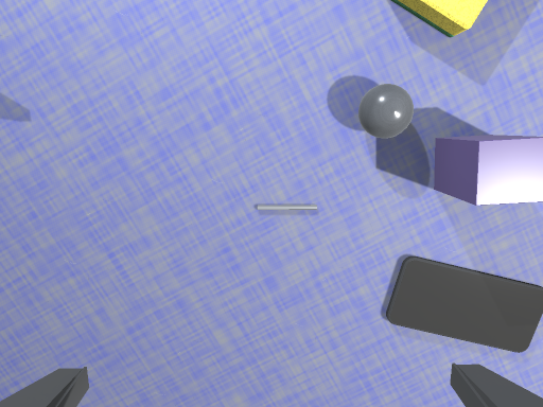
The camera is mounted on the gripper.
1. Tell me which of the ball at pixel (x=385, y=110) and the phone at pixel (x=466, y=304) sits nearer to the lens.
The ball.
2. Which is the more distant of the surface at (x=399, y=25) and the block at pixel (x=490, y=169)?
The surface at (x=399, y=25).
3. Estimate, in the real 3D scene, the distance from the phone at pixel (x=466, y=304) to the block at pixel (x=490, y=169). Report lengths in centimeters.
15.1 cm.
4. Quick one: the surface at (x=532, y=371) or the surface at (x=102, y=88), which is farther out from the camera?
The surface at (x=532, y=371).
